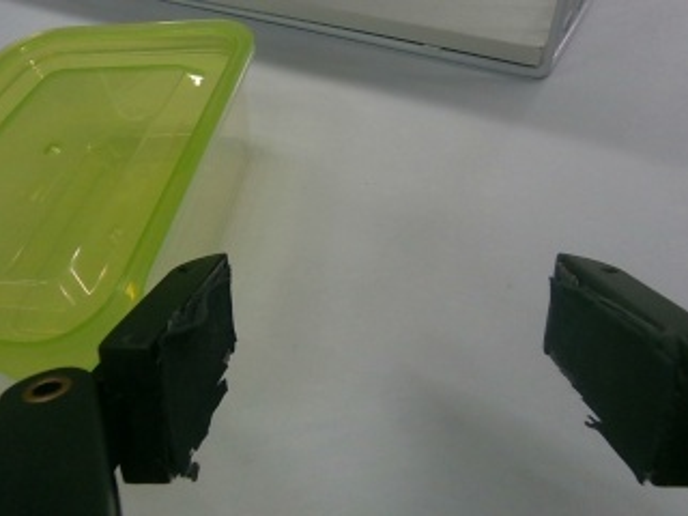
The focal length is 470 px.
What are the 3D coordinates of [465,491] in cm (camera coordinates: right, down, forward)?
(3.2, 6.1, 12.1)

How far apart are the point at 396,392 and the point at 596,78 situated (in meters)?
0.180

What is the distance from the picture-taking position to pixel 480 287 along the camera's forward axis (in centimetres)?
15.8

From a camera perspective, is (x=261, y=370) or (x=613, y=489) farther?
(x=261, y=370)

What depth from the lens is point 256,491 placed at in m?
0.127

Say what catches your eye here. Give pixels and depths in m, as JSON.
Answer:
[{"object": "container", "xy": [56, 183], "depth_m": 0.212}]

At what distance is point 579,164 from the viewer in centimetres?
18.7

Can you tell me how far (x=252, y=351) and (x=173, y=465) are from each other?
83 millimetres

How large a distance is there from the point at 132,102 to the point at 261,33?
0.096 m

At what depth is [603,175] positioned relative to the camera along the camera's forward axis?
18.2 cm

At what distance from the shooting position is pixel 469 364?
0.465 feet

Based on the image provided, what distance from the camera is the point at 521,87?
0.220 meters

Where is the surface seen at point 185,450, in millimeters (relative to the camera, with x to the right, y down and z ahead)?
(-25, 30, 73)

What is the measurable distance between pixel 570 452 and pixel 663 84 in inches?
7.01

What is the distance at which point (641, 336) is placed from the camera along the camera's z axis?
0.228 ft

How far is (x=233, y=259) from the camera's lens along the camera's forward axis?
0.178 meters

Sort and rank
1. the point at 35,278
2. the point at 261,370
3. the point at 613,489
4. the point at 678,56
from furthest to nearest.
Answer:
the point at 678,56
the point at 35,278
the point at 261,370
the point at 613,489

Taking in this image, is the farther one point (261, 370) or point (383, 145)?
point (383, 145)
